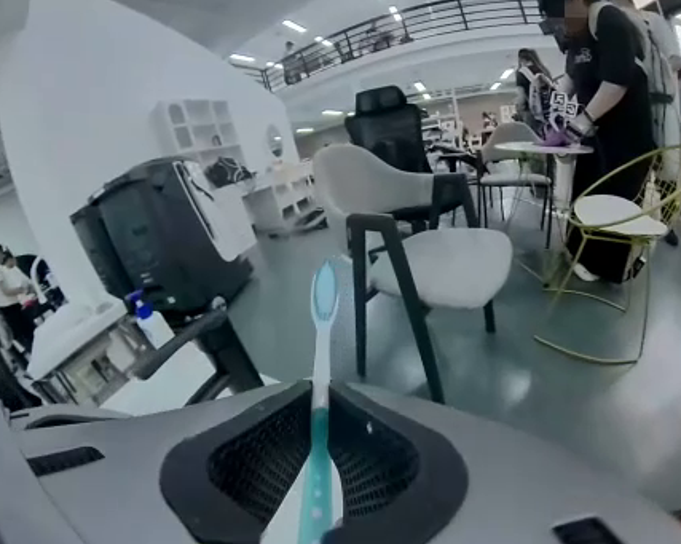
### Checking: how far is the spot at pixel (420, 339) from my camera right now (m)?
roughly 0.54 m

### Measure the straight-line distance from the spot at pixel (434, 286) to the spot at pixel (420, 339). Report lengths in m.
roughly 0.12 m

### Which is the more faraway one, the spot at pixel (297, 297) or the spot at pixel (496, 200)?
the spot at pixel (496, 200)

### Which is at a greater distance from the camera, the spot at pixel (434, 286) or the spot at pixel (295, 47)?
the spot at pixel (295, 47)

